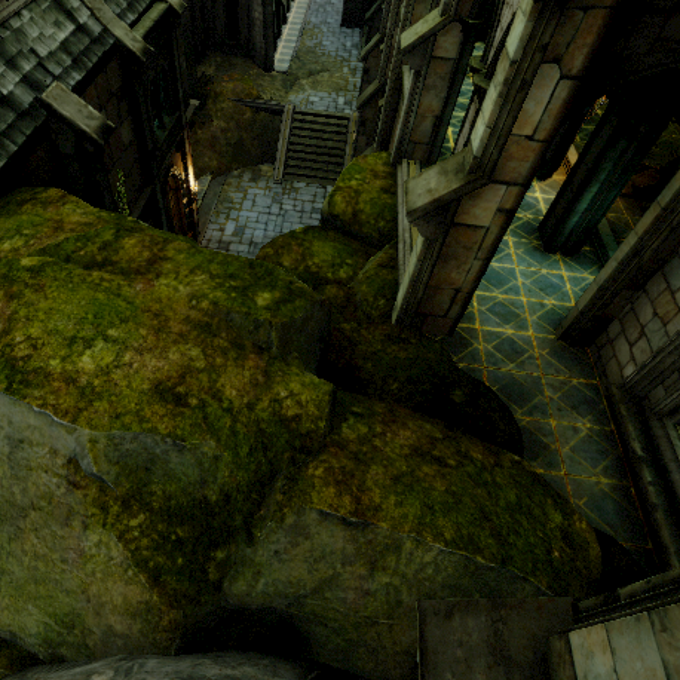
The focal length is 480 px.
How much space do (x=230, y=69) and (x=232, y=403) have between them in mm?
30880

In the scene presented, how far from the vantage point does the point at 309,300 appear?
585cm

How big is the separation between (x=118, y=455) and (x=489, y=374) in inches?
255

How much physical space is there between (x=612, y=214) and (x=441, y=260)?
7645 millimetres

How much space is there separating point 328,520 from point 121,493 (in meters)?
2.06

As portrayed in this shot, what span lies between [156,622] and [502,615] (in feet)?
10.2

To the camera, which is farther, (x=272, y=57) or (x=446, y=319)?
(x=272, y=57)

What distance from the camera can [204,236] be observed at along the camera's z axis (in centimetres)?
2326

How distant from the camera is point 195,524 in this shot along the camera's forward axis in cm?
462

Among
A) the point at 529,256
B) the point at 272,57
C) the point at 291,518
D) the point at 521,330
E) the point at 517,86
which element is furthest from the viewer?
the point at 272,57

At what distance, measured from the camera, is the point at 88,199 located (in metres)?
11.4

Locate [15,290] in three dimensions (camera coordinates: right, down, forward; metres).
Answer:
(-3.67, -0.56, 5.02)

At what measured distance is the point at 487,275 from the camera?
34.3 feet

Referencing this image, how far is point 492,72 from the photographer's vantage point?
27.8 feet

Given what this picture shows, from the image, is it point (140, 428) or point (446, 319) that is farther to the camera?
point (446, 319)

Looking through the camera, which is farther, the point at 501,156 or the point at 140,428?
the point at 501,156

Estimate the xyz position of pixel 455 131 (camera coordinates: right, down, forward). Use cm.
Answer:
(319, -592, 1428)

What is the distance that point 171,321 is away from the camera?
5.28m

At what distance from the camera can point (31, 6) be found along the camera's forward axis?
10536mm

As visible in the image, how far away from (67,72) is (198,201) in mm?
13732

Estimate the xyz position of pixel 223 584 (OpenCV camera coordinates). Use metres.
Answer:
(-1.15, 2.40, 4.47)

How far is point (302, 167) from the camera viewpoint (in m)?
27.5

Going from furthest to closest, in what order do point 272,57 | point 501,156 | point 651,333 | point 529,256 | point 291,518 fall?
point 272,57 → point 529,256 → point 651,333 → point 501,156 → point 291,518
